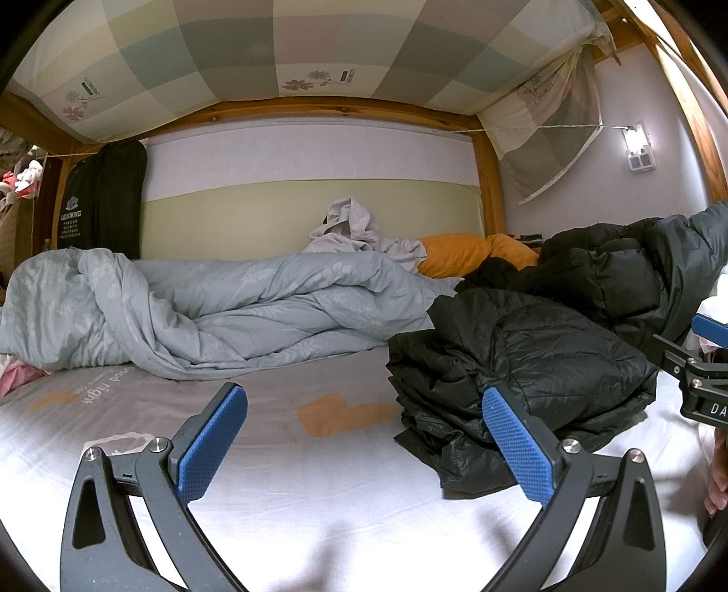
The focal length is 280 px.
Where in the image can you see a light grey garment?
[351, 228]

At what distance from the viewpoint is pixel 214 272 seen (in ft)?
2.027

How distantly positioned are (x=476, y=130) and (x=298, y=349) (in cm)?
118.4

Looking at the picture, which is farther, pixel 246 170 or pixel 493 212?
pixel 493 212

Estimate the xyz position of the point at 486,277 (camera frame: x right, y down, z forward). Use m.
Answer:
(0.375, -0.082, 0.787)

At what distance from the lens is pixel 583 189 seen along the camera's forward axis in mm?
663

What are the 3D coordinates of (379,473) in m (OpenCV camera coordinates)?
(0.017, 0.162, 0.234)

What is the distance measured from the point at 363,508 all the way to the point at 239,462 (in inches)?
5.67

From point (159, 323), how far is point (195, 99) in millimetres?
809

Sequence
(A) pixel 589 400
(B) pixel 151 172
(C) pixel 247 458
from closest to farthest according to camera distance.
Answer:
(A) pixel 589 400
(C) pixel 247 458
(B) pixel 151 172

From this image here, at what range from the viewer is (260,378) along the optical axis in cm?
48.9

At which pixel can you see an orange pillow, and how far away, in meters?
(460, 255), 0.896 meters

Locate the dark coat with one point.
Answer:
(637, 273)

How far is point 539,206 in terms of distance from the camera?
2.907 feet

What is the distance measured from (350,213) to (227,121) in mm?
673

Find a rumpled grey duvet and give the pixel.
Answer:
(205,310)

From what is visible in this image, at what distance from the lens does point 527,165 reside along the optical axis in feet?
2.684

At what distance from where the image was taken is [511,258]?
814 millimetres

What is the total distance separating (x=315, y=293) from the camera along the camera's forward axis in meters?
0.634

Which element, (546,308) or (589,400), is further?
(546,308)

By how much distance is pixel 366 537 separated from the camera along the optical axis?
156 millimetres
